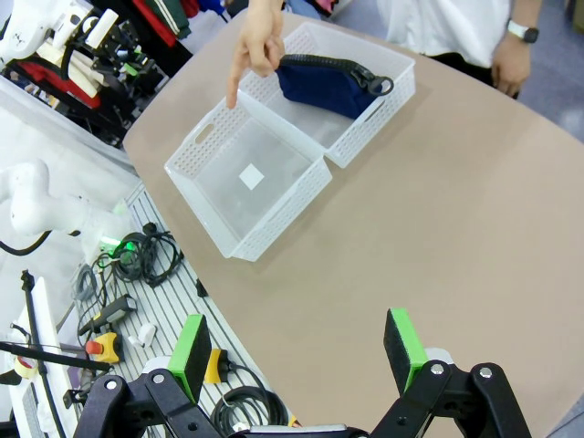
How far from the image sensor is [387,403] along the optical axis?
38.1cm

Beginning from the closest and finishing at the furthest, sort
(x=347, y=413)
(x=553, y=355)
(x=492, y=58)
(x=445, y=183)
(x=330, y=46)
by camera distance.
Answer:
(x=553, y=355)
(x=347, y=413)
(x=445, y=183)
(x=492, y=58)
(x=330, y=46)

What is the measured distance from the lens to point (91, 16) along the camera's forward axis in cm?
46.7

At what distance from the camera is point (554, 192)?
363mm

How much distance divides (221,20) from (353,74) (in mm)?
2325

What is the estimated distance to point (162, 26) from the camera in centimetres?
150.8

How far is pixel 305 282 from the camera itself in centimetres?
49.6

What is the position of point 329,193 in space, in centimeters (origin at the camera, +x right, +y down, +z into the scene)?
(6.0, -5.1, 53.0)

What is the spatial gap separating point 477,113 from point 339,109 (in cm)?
23.8

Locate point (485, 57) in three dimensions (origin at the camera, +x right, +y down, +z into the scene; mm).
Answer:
(374, -327, 508)

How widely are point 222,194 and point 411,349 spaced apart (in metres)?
0.571

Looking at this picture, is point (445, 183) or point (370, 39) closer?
point (445, 183)

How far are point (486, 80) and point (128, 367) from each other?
1123mm

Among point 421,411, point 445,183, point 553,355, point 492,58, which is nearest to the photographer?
point 421,411

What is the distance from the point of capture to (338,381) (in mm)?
421

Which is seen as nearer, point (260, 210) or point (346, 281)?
point (346, 281)

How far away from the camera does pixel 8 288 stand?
4.925ft

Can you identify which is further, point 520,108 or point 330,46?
point 330,46

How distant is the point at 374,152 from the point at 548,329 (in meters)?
0.374

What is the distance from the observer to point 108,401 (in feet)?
0.263

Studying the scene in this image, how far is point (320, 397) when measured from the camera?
423 millimetres

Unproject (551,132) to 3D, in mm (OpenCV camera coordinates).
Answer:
(400, -144, 387)

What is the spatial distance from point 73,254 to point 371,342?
212.5 cm
